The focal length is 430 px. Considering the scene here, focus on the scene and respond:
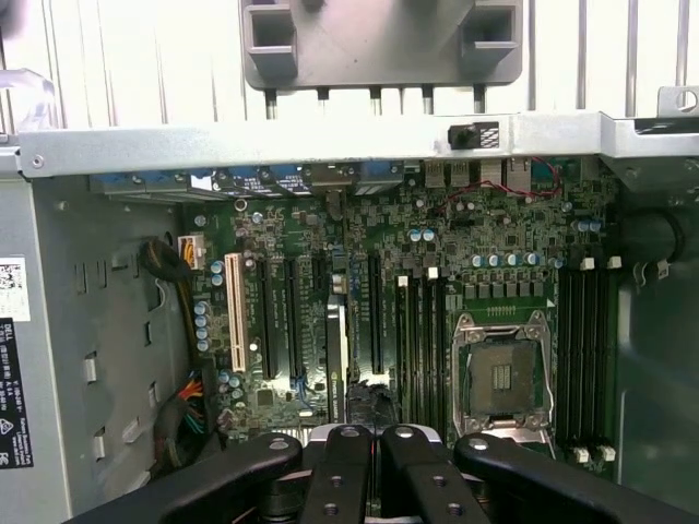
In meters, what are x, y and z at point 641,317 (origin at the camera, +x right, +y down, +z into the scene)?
(0.211, 0.036, 0.307)

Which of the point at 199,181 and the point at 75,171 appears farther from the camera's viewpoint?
the point at 199,181

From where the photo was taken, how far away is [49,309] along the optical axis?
176mm

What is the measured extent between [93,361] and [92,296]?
3.1 centimetres

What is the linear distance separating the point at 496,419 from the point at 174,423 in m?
0.233

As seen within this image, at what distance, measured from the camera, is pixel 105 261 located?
21.8 cm

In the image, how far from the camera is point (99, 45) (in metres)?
0.313

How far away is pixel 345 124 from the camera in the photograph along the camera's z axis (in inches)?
6.40

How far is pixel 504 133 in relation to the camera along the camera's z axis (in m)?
0.165

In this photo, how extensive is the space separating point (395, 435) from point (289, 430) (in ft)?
0.798

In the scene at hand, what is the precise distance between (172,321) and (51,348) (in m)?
0.122

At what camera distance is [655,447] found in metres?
0.296

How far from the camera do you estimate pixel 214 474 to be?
3.43 inches

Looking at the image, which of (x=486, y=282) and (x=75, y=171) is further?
(x=486, y=282)

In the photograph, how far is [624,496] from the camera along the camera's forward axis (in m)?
0.080

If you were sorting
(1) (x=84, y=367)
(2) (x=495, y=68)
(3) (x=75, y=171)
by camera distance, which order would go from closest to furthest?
(3) (x=75, y=171) → (1) (x=84, y=367) → (2) (x=495, y=68)

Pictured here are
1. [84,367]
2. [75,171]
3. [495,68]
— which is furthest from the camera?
[495,68]

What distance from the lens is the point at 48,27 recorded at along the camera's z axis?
310 millimetres

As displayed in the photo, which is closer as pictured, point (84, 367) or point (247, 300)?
point (84, 367)

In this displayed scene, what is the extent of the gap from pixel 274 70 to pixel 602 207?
26.2 centimetres

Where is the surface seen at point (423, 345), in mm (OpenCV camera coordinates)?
(56, 59, 325)

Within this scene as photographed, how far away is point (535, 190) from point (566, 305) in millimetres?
89

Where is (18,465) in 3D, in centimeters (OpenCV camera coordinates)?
(-13.9, 8.3, 17.9)
